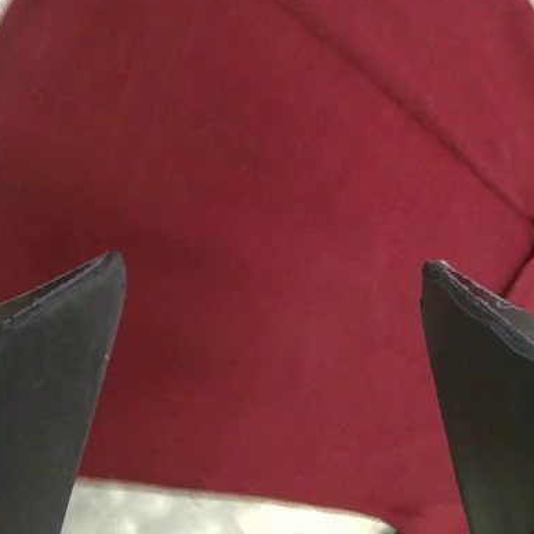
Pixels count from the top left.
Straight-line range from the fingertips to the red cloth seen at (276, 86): 135 mm.
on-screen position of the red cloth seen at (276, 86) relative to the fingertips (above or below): Above.
